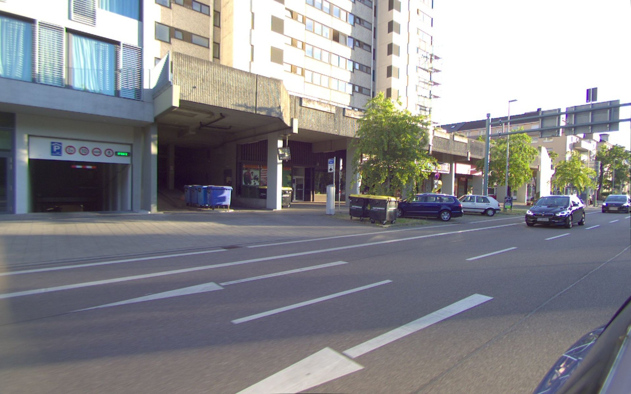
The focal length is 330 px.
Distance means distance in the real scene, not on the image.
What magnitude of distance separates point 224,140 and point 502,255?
2222cm

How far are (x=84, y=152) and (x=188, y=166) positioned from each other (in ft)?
56.9

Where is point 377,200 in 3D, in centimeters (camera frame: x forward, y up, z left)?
(1536, -31, -310)

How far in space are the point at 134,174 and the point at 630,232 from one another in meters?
22.2

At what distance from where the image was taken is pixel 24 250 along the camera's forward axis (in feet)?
26.1

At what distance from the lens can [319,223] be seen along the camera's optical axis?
15.0 metres

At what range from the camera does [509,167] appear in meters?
25.9

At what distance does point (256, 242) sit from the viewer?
10419 mm

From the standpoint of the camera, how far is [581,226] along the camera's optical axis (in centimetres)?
1532

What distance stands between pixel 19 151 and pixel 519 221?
2486cm

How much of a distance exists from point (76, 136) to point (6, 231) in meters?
6.67

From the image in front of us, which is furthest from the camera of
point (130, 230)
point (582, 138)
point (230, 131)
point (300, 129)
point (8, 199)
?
point (582, 138)

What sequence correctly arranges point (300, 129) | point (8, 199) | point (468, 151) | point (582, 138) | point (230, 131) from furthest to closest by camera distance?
point (582, 138) > point (468, 151) > point (230, 131) > point (300, 129) > point (8, 199)

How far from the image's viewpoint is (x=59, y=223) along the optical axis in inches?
461

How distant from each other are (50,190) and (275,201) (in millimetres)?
22764

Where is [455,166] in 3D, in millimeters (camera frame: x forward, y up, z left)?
(33964, 2649, -15054)

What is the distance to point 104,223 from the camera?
40.3 ft

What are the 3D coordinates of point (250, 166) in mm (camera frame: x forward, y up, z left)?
(25211, 1976, 4717)

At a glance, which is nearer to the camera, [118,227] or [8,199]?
[118,227]

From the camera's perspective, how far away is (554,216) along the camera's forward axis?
15418mm

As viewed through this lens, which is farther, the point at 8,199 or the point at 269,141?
the point at 269,141

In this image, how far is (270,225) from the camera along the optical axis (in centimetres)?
1373

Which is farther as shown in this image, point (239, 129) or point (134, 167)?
point (239, 129)
